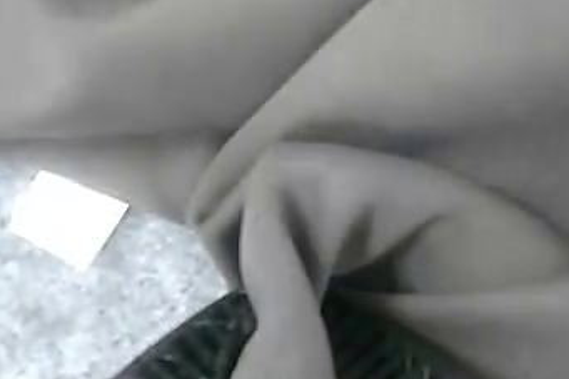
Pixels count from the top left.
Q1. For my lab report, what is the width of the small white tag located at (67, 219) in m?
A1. 0.015

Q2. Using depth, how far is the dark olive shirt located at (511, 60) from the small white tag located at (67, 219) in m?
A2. 0.079

